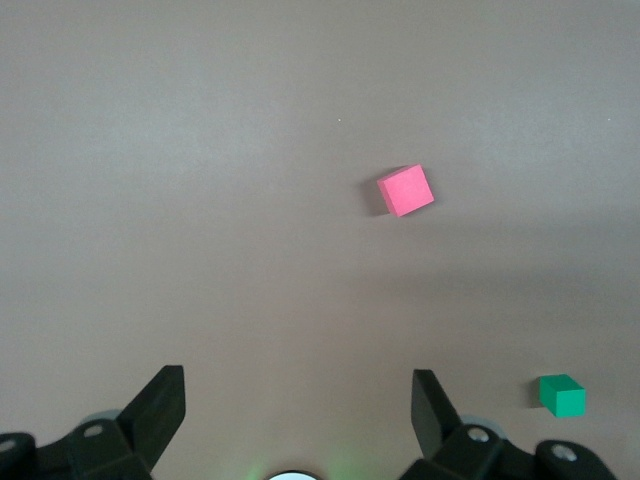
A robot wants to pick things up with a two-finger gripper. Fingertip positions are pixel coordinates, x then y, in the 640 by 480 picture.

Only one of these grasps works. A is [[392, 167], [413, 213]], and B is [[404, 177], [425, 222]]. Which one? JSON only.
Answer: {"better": "A", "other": "finger_hits_object"}

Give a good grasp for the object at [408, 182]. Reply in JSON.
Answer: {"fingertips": [[379, 201], [427, 178]]}

